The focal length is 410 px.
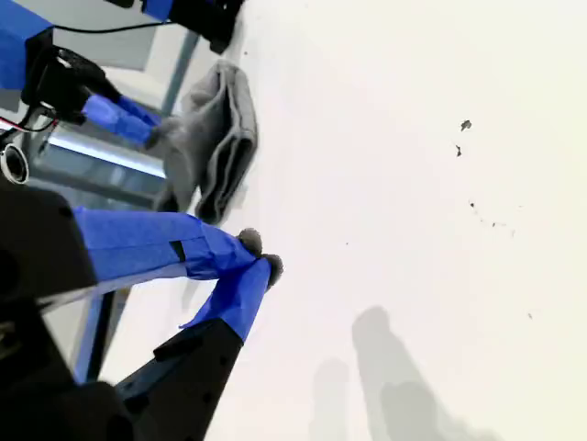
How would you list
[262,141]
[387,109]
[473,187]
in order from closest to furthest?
1. [473,187]
2. [387,109]
3. [262,141]

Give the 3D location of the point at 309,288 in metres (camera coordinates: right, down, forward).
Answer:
(0.006, 0.032, 0.194)

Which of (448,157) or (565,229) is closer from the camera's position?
(565,229)

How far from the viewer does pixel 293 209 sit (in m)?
0.23

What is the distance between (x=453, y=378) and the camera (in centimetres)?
11.3

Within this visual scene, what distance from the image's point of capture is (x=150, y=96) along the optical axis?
3.86m

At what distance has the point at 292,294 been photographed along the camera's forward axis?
0.21 meters

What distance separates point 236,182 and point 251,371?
17.7 cm

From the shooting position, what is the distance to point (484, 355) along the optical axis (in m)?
0.11

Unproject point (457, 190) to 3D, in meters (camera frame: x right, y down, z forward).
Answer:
(0.050, -0.009, 0.129)

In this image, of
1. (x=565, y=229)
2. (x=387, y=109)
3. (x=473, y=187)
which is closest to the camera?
(x=565, y=229)

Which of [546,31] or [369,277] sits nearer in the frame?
[546,31]

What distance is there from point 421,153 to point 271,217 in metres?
0.13

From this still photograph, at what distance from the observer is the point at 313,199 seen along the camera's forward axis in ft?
0.71

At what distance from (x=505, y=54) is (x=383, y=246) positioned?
73mm

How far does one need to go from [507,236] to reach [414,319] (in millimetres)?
39

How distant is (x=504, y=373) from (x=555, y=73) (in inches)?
3.05

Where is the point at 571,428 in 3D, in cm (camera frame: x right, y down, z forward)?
(5.6, 4.2, 8.4)

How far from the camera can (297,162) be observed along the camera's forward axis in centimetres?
25.0

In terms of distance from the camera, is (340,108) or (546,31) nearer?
(546,31)

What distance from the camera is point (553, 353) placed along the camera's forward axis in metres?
0.09

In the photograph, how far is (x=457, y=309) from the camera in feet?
0.39

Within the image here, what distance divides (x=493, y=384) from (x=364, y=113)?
12.8 cm
